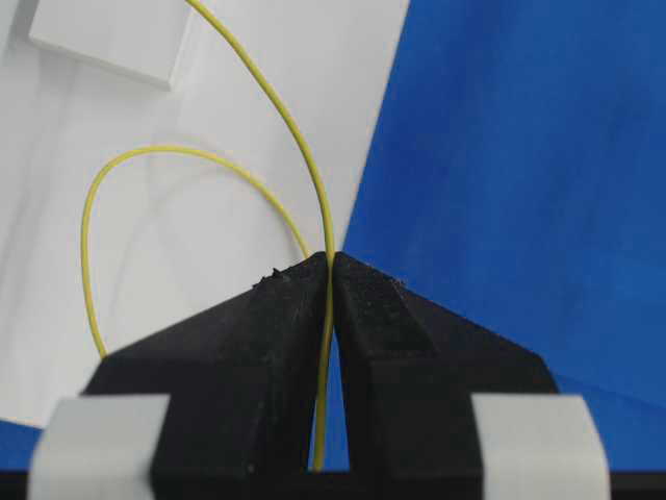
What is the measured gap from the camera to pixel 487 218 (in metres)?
0.308

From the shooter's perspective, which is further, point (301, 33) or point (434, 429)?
point (301, 33)

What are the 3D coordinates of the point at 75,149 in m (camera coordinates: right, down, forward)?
(-0.098, -0.038, 0.263)

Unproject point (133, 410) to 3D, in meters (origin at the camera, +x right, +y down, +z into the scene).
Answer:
(-0.019, 0.017, 0.068)

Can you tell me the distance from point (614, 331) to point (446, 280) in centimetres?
8.9

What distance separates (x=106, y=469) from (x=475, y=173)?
0.269 metres

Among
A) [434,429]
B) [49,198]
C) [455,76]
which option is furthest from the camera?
[455,76]

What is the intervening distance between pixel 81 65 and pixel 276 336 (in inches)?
8.50

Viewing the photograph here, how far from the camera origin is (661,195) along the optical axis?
1.065ft

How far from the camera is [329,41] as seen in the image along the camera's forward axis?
28.9cm

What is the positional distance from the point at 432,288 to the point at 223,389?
0.240 m

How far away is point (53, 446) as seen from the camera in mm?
64

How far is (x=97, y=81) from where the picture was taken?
26.5 cm

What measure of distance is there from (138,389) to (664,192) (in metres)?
0.319

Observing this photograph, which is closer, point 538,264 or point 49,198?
point 49,198

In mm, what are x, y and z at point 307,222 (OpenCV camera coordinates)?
(-6, -10, 285)

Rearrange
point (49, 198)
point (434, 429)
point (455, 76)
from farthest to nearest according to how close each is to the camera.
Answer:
point (455, 76)
point (49, 198)
point (434, 429)

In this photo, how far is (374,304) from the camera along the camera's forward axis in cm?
10.9

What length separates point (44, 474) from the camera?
63 millimetres

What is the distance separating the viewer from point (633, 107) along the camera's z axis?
1.064 feet

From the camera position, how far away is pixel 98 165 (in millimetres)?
265

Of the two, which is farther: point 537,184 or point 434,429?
point 537,184

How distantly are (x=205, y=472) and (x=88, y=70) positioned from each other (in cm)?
23.8
